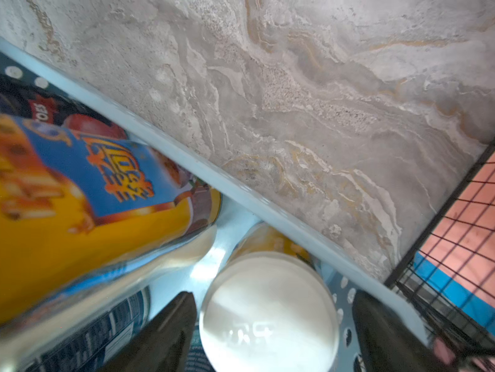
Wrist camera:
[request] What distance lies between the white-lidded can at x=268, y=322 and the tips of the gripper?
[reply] 1.4 cm
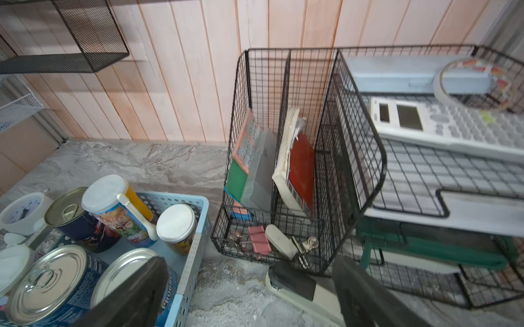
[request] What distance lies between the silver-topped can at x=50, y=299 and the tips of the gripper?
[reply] 30.6 cm
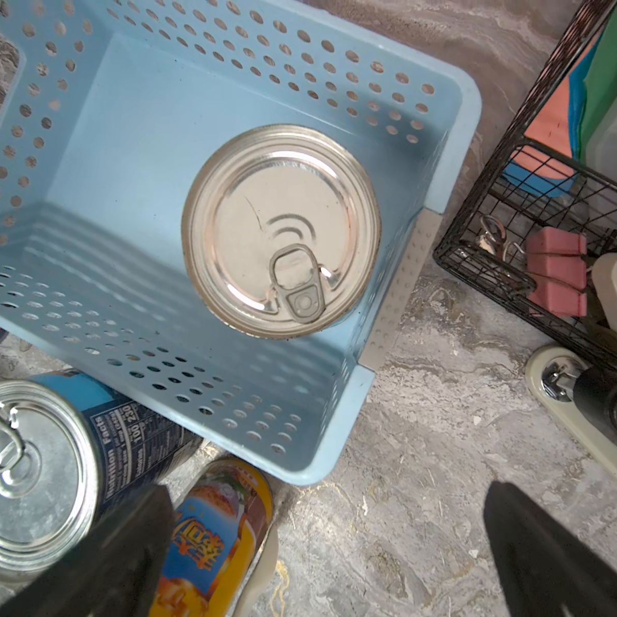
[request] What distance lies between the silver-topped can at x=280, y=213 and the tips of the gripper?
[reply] 10.8 cm
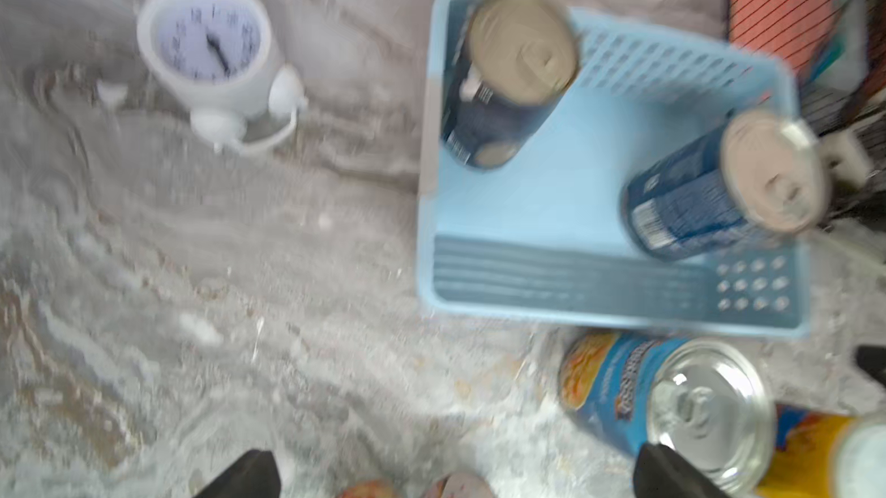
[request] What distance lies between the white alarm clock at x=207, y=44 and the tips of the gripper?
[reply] 31.9 cm
